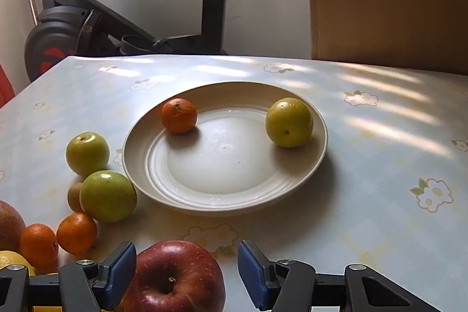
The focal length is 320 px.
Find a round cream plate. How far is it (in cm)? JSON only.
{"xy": [304, 175], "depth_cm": 25.0}
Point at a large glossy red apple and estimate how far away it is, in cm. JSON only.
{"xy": [174, 287], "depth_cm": 16.5}
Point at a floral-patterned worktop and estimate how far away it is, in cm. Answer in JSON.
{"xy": [394, 147], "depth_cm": 27.4}
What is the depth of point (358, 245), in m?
0.212
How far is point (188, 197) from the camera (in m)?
0.277
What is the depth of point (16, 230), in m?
0.244
